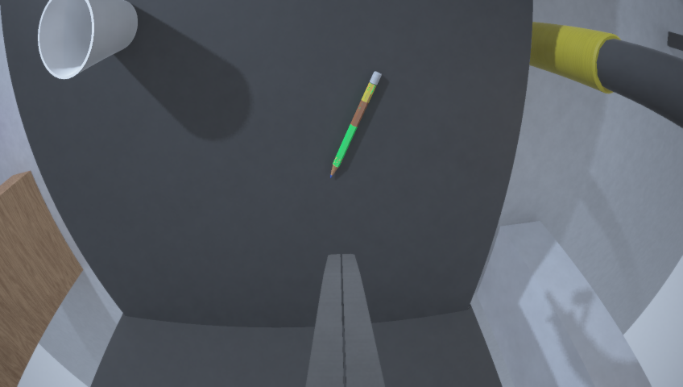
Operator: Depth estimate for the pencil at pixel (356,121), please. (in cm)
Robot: 32.5
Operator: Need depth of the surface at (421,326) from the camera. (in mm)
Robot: 522
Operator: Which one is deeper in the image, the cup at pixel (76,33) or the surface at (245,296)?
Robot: surface at (245,296)
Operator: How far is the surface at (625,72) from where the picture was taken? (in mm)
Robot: 222
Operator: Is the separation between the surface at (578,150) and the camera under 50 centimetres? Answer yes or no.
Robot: no
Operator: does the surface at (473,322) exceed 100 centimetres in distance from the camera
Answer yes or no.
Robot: no
